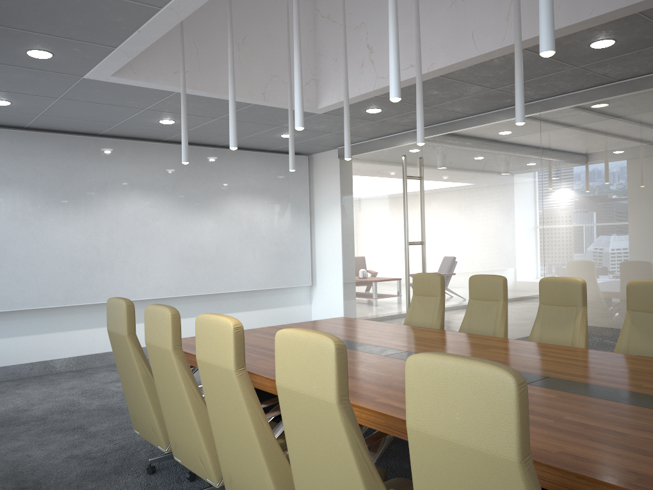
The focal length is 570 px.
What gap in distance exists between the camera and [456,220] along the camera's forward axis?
326 inches

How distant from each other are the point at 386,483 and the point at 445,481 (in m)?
1.36

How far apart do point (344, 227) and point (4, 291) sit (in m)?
5.42

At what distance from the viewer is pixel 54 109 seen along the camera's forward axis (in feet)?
22.9

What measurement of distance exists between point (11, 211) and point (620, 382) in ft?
24.8

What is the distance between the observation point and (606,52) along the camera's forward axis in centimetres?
538

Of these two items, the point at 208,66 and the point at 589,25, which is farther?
the point at 208,66

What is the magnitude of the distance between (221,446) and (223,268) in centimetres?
660

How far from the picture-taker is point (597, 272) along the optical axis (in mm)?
6669

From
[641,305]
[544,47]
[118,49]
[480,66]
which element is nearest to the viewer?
[544,47]

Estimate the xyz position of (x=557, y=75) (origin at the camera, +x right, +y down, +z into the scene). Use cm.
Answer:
(247, -182, 608)

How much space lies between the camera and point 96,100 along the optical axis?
658 cm

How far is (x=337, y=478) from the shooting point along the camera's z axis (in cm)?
237

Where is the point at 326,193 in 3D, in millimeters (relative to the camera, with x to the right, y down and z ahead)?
(-6, -965, 10699)

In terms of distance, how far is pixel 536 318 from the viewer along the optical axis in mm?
5302

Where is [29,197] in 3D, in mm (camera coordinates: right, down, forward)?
(-4126, -658, 7883)

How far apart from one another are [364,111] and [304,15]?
1.42 metres

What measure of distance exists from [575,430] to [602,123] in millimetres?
5052

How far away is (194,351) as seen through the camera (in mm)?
4773

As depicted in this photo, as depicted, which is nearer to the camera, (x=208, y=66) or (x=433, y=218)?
(x=208, y=66)

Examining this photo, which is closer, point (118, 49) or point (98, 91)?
point (118, 49)

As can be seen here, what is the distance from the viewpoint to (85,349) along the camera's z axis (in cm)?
851

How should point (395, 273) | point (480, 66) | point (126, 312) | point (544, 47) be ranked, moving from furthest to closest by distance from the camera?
point (395, 273), point (480, 66), point (126, 312), point (544, 47)
